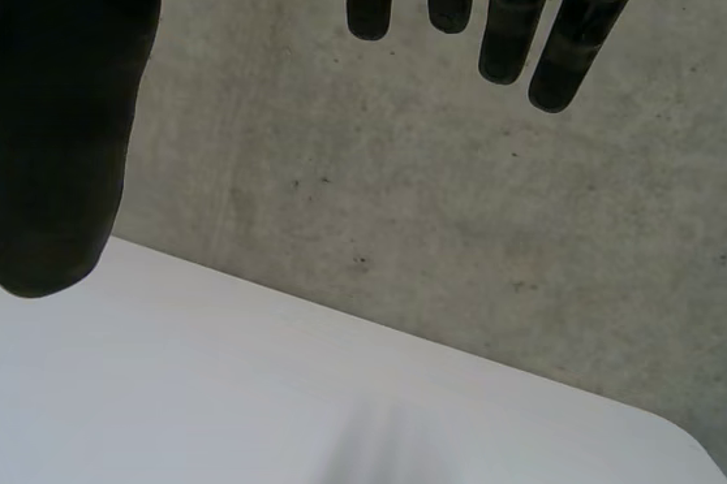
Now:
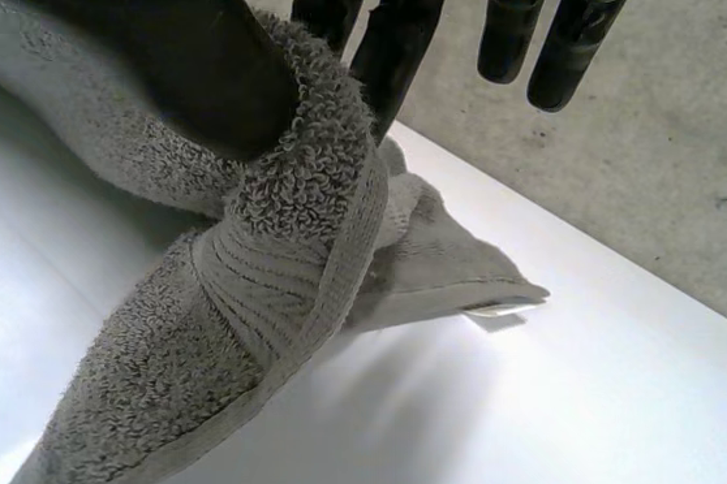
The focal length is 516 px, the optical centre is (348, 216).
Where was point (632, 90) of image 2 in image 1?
[424, 210]
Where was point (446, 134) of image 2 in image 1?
[277, 277]
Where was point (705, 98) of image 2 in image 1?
[480, 206]
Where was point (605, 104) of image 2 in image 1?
[406, 225]
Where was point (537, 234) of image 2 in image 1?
[382, 362]
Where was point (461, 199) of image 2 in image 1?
[306, 350]
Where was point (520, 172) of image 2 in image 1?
[353, 297]
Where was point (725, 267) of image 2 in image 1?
[538, 338]
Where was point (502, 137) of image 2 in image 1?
[328, 270]
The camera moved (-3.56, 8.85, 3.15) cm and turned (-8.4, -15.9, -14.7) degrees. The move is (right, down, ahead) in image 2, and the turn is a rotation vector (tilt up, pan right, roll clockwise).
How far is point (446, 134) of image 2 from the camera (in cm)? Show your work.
Match in image 1: (277, 277)
Lens distortion: small
Without the rotation = (277, 277) rotated by (8.4, 15.9, 14.7) degrees = (416, 200)
Disparity in y = 200 − 134 = 66 px
Pixels from centre = 200 − 216 = -16 px
Depth = (focal length × move down − pixels from centre × move ahead) ÷ disparity = (516 × 8.85 − (-16) × 3.15) ÷ 66 = (4566.6 − (-50.4)) ÷ 66 = 4617 ÷ 66 = 70.0 cm
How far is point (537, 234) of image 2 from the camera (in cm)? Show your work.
Match in image 1: (382, 362)
Lens distortion: small
Without the rotation = (382, 362) rotated by (8.4, 15.9, 14.7) degrees = (497, 311)
Disparity in y = 311 − 234 = 77 px
Pixels from centre = 311 − 216 = 95 px
Depth = (focal length × move down − pixels from centre × move ahead) ÷ disparity = (516 × 8.85 − 95 × 3.15) ÷ 77 = (4566.6 − 299.25) ÷ 77 = 4267.35 ÷ 77 = 55.4 cm
